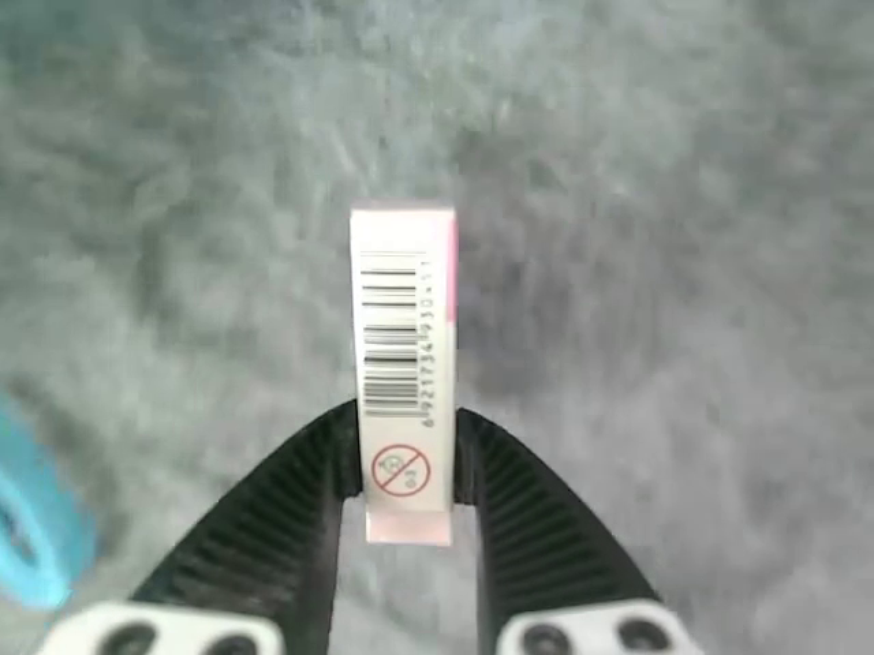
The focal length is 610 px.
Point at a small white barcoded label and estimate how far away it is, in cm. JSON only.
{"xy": [404, 246], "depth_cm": 10.1}
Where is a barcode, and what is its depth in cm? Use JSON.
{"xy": [387, 279], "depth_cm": 10.3}
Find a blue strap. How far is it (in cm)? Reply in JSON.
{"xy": [47, 538], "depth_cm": 16.8}
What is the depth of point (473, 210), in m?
0.127
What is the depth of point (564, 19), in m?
0.110
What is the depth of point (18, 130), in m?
0.122
